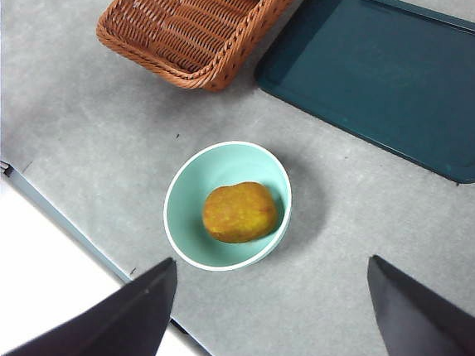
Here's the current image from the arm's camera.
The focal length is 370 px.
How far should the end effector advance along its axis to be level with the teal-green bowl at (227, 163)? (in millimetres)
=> 253 millimetres
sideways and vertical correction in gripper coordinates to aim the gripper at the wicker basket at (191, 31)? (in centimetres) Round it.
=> left: 10 centimetres, then up: 7 centimetres
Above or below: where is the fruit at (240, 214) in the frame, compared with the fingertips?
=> above
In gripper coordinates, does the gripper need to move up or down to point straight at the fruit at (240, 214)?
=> down
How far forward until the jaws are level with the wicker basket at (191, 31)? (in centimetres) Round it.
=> 42 centimetres
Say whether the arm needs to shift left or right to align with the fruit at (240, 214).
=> left
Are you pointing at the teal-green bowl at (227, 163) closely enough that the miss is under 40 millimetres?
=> no
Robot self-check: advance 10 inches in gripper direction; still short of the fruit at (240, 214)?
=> no
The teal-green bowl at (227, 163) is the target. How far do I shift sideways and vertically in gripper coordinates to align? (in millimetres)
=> left: 45 millimetres, then down: 49 millimetres
